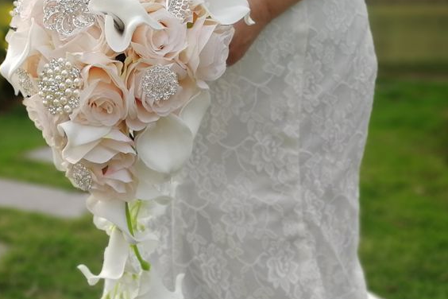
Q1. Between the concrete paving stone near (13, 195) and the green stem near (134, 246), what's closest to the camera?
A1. the green stem

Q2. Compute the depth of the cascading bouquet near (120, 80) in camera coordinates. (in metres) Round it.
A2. approx. 1.1 meters

